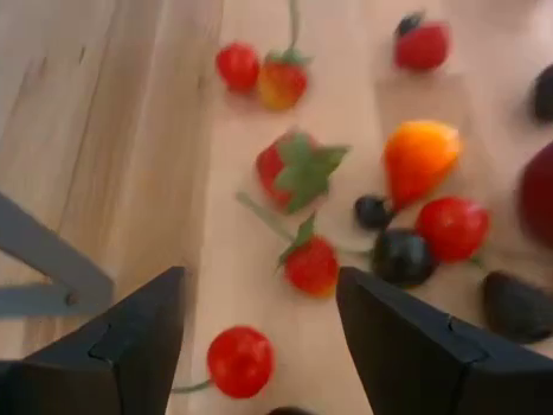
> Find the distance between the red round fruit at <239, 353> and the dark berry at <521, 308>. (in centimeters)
10.2 cm.
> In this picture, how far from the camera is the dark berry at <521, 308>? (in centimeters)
13.5 cm.
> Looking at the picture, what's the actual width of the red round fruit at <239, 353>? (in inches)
1.0 in.
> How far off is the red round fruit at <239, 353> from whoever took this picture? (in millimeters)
141 mm.
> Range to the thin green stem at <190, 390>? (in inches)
6.0 in.
